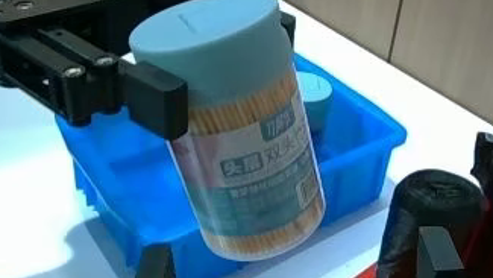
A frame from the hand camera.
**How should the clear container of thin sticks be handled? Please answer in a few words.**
Grip its sides gently; keep it upright.

**Estimate how far from the lens the grey-blue lid seen at <213, 47> is. Measure in millimeters. Format: JSON**
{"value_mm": 167}

**How wide does the hand have to open to take the grey-blue lid seen at <213, 47>? Measure in millimeters. Format: JSON**
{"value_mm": 38}

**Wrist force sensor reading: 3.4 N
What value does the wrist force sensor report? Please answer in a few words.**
3.4 N

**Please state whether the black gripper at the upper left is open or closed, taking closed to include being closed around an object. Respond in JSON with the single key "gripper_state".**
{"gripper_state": "closed"}

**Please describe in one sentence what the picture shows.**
A black robotic gripper holds a clear, labelled container of thin sticks with a light blue lid in front of a blue plastic bin on a white surface.

